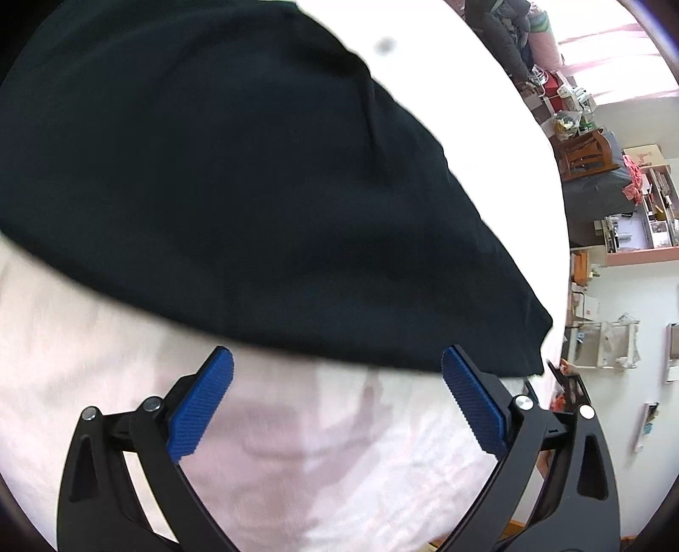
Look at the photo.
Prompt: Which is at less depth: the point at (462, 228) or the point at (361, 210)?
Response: point at (361, 210)

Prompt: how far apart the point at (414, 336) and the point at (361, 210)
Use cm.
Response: 9.9

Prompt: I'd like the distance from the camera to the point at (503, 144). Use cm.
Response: 38.5

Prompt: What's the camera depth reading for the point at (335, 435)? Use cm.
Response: 15.1

